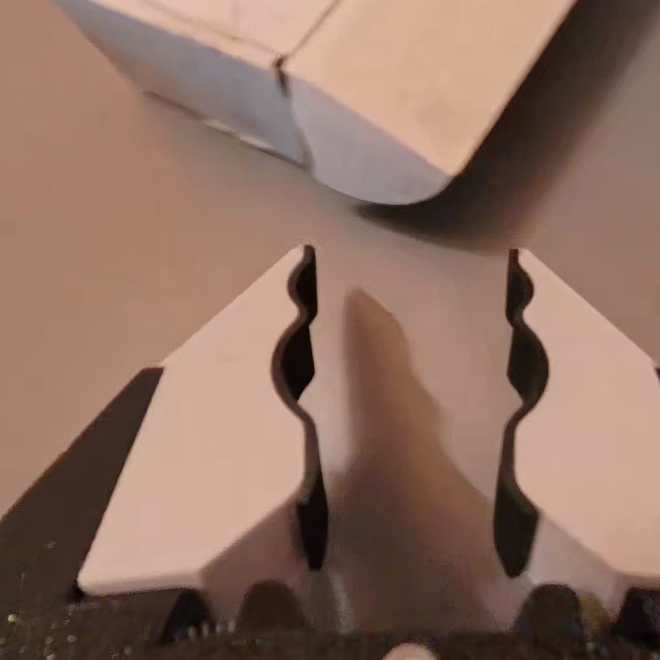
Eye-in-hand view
<question>What distance is there between the surface at (358, 464) and the surface at (474, 105) (cm)? Number only.</question>
<answer>10.2</answer>
<question>Find the depth of the surface at (358, 464). Answer in cm. Number only.</question>
<answer>15.5</answer>
<question>When you look at this photo, can you tell me which of the two, the surface at (474, 105) or the surface at (361, 377), is positioned farther away from the camera that took it?</question>
<answer>surface at (361, 377)</answer>
<question>Roughly how much farther back than the surface at (514, 1) is the surface at (642, 59) (cm)? Number only.</question>
<answer>3.0</answer>
<question>Does the surface at (387, 345) lie beyond 8.8cm of the camera?</question>
<answer>Yes</answer>
<question>Is the surface at (442, 501) less than 10cm from the camera?</question>
<answer>No</answer>
